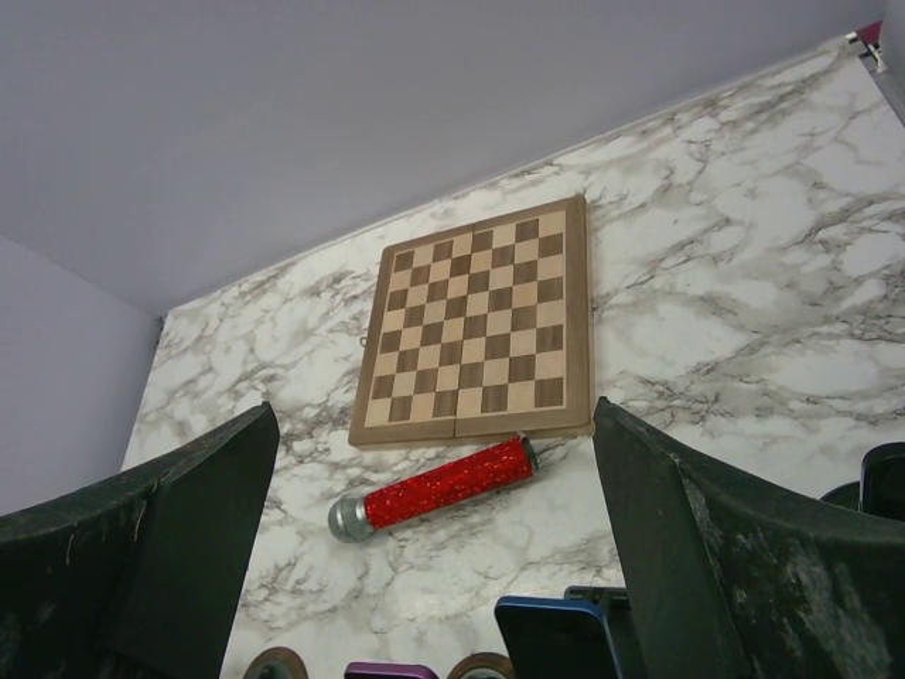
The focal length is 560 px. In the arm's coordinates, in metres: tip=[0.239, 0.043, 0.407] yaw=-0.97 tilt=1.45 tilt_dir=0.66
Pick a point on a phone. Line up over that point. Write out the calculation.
Phone: pixel (555, 637)
Going straight down, the gripper lands at: (676, 596)
Offset right in the image ≈ -0.058 m
Offset up in the image ≈ -0.034 m
Image right, in the arm's axes = (cos(yaw), sin(yaw)) = (cos(-0.97), sin(-0.97)) = (0.565, -0.825)
Image up, in the arm's axes = (-sin(yaw), cos(yaw)) = (0.825, 0.565)
Move = offset right * image right + offset up * image up = -0.058 * (0.565, -0.825) + (-0.034) * (0.825, 0.565) = (-0.061, 0.029) m
Goal = tip + move = (0.239, 0.043) + (-0.061, 0.029) = (0.178, 0.072) m
Distance to move = sqrt((-0.061)^2 + 0.029^2) = 0.068 m
Already lined up (within 0.02 m)? 0.068 >= 0.02, so no
